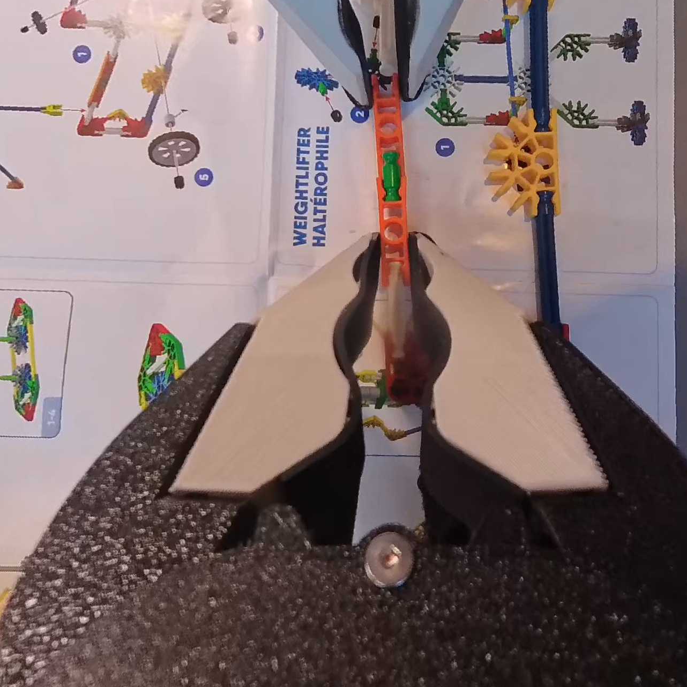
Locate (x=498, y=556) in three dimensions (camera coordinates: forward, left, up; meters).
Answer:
(0.054, -0.019, -0.025)

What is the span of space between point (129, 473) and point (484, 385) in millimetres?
60

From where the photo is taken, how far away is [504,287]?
14.7 centimetres

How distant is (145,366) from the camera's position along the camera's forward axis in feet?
0.550

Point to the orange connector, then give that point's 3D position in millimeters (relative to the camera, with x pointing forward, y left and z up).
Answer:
(392, 172), at (140, -17, 59)

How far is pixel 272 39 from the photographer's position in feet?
0.498

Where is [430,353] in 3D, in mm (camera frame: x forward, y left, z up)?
(110, -23, -2)

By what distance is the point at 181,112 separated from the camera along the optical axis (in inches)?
6.26

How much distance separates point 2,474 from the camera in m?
0.177

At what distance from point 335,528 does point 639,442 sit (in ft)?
0.371

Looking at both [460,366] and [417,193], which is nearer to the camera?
[460,366]

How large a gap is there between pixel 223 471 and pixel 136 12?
0.581 feet

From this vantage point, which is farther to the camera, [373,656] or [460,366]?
[460,366]

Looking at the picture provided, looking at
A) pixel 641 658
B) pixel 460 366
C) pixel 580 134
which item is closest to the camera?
pixel 641 658

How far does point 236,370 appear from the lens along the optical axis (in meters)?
0.089

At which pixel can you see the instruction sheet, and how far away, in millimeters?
(111,245), 166 millimeters

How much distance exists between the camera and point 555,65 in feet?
0.448

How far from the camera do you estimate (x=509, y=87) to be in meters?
0.140

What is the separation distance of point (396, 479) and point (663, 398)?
98mm
